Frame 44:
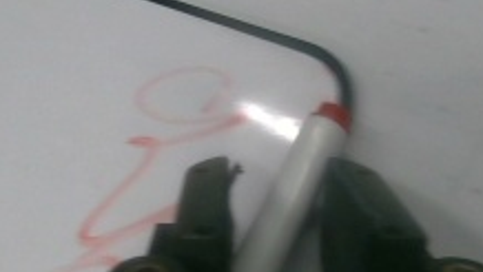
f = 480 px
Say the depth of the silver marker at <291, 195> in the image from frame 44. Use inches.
3.8
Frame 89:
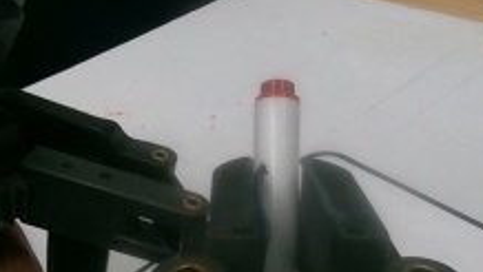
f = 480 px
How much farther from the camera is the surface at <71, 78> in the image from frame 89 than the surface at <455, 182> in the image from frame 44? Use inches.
13.5
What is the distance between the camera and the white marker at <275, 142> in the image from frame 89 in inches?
3.7
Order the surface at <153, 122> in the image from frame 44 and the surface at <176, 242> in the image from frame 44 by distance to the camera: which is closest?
surface at <176, 242> in the image from frame 44
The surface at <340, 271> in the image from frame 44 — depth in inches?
3.3
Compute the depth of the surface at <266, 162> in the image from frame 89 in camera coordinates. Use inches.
3.7
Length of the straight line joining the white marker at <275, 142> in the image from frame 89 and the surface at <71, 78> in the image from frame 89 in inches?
15.7
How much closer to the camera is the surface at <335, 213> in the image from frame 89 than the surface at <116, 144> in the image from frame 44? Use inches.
2.5
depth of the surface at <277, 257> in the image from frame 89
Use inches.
3.7
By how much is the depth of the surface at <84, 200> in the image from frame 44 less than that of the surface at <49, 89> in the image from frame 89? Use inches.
12.2
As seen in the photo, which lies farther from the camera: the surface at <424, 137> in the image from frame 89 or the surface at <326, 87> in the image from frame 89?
surface at <326, 87> in the image from frame 89
